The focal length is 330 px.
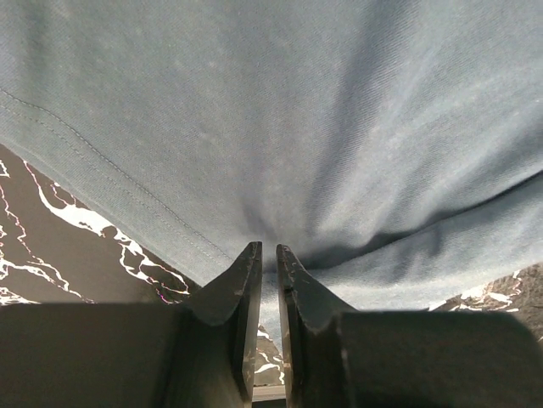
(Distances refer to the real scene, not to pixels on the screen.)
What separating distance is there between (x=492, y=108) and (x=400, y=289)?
83mm

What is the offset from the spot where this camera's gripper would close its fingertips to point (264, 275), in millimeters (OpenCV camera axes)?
(-2, 16, 22)

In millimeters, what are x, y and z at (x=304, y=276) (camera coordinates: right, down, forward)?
(10, 21, 101)

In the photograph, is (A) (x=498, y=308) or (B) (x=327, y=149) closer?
(B) (x=327, y=149)

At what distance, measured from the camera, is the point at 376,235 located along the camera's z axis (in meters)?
0.156

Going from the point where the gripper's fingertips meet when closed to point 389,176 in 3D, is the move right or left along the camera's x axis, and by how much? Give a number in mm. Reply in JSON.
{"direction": "right", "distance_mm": 51}

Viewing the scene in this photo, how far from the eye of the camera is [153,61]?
11.4 centimetres

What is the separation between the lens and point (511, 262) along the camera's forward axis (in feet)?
0.464

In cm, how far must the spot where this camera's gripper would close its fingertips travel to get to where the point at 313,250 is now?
2.7

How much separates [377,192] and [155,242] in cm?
10.9

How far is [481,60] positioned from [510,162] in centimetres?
4.6

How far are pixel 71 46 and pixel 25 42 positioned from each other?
0.052ft

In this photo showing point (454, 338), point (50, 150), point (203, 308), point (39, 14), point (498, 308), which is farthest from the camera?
point (498, 308)

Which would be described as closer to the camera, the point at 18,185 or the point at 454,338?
the point at 454,338

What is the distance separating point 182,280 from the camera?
184 millimetres

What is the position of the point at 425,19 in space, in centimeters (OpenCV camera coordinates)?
(4.8, -5.9, 10.4)

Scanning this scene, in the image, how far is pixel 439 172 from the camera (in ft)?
0.444

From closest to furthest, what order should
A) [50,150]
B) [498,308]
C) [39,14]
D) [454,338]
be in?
[454,338], [39,14], [50,150], [498,308]

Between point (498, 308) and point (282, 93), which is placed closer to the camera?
point (282, 93)

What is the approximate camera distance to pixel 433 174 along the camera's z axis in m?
0.136

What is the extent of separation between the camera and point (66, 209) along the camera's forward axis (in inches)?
6.14

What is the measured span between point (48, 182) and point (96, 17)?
0.255ft

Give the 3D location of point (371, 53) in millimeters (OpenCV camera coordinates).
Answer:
(33, -52, 110)

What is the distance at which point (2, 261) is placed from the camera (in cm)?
17.9

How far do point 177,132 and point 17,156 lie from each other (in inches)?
2.86

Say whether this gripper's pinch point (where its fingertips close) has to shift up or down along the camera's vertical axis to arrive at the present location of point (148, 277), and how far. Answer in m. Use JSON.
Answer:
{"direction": "down", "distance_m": 0.020}

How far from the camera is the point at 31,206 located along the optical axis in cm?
15.6
